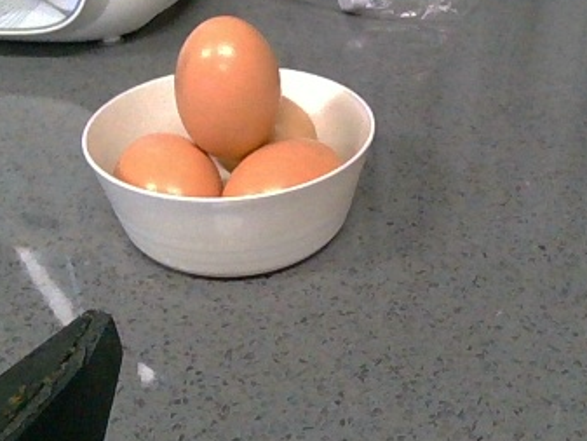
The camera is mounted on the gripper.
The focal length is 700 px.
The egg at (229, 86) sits 26 cm from the camera.
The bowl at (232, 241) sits 26 cm from the camera.
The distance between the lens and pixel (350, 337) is 25 cm.
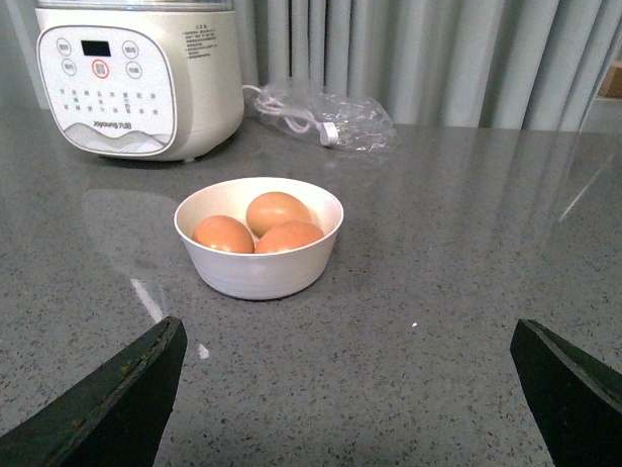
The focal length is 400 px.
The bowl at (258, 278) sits 25 cm from the camera.
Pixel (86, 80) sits 42 cm from the camera.
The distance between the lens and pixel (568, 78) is 63 cm.
